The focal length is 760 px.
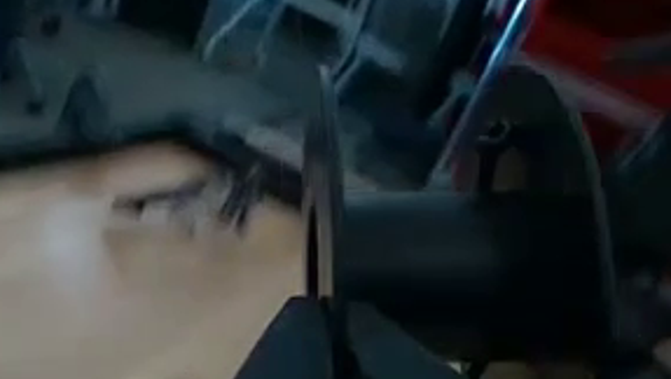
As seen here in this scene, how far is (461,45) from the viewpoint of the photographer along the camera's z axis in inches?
134.72

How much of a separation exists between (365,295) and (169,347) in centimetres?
27.5

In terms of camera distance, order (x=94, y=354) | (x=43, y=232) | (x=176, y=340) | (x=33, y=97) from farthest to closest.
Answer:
(x=33, y=97), (x=43, y=232), (x=176, y=340), (x=94, y=354)

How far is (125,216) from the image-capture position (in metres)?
0.498

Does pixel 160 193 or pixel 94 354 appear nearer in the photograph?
pixel 94 354

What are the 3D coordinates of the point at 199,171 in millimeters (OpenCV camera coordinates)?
(-116, -15, 636)

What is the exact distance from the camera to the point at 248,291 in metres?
0.479

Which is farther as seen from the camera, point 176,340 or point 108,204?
point 108,204

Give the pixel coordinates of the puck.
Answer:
[545,256]

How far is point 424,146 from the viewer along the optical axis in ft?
10.322

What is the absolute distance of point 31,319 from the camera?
35.1cm

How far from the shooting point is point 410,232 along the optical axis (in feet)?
0.437

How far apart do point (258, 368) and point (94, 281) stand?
13.76 inches

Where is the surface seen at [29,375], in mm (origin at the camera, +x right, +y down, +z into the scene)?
(-132, 80, 314)

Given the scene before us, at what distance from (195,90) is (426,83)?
114.0cm

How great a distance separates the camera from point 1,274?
0.373 metres

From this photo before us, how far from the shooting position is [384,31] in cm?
339.2

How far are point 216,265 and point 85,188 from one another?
0.111 m
